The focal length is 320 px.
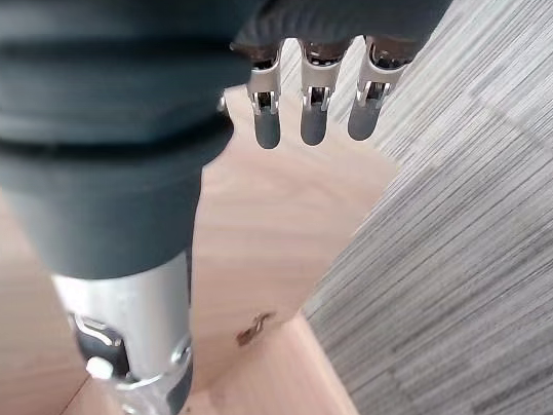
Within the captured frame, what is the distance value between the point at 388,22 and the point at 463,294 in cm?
58.5

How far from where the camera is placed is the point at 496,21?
0.57m

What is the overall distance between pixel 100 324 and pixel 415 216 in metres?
0.62

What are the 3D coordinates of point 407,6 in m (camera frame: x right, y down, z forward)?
(0.028, -0.043, 0.076)

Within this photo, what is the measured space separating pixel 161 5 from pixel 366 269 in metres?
0.66

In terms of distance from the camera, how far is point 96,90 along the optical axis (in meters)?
0.04

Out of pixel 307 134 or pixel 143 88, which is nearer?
pixel 143 88

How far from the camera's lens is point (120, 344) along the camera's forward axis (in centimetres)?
6.4

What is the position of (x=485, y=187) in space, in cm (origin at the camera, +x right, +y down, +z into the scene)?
(33.4, -3.0, 55.4)

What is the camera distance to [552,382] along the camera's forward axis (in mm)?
481

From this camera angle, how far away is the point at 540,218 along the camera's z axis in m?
0.51

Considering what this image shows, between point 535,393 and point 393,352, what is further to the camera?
point 393,352

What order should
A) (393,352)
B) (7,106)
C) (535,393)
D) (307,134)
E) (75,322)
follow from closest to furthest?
(7,106)
(75,322)
(307,134)
(535,393)
(393,352)

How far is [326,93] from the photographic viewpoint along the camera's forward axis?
0.18 m

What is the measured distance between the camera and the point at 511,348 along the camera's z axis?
20.21 inches

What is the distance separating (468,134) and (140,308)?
633 millimetres

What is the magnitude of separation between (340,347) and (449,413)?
0.20 meters

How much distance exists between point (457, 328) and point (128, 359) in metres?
0.62

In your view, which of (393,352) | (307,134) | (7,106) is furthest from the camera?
(393,352)

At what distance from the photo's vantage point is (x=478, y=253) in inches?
21.69

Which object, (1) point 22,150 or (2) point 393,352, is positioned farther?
(2) point 393,352

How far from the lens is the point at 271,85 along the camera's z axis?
150 millimetres

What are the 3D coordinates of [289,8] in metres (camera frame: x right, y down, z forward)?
(0.003, -0.040, 0.069)
